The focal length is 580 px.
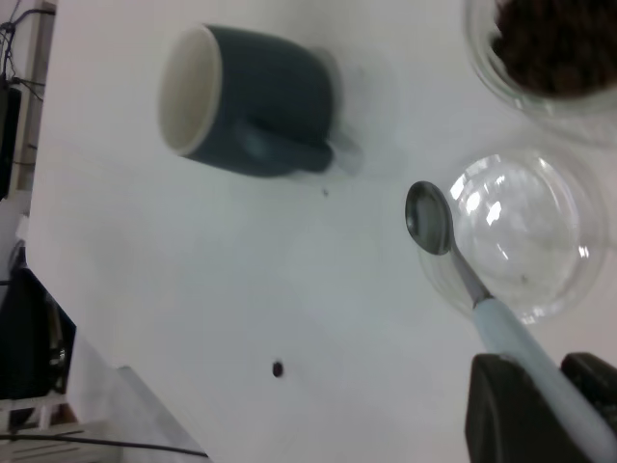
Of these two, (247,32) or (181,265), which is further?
(181,265)

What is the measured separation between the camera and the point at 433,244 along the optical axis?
0.206 metres

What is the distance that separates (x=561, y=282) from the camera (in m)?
0.260

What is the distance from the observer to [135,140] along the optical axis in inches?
24.83

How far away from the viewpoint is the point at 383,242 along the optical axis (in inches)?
13.54

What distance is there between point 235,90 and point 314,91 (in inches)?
2.34

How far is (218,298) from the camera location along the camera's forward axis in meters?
0.484

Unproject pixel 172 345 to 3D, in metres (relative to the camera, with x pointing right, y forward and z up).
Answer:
(-0.121, 0.544, -0.101)

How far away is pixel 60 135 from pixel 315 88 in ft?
1.908

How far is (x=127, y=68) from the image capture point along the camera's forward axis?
657 mm

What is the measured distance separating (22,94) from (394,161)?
122.1 cm

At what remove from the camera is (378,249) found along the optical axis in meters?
0.347

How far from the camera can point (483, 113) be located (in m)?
0.298

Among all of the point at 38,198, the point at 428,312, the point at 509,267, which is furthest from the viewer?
the point at 38,198

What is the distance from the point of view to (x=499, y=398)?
0.103 m

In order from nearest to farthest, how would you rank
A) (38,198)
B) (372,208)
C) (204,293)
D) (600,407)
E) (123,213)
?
1. (600,407)
2. (372,208)
3. (204,293)
4. (123,213)
5. (38,198)

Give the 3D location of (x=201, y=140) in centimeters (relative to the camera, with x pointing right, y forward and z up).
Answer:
(-5.9, 33.7, 5.5)

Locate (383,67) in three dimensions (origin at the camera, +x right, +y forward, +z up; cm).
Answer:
(4.8, 35.4, 10.2)

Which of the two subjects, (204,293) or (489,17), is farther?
(204,293)

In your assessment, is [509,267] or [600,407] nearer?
[600,407]

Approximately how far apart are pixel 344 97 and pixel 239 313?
18.7 cm

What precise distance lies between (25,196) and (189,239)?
1007 mm

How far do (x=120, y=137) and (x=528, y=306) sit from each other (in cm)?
52.1
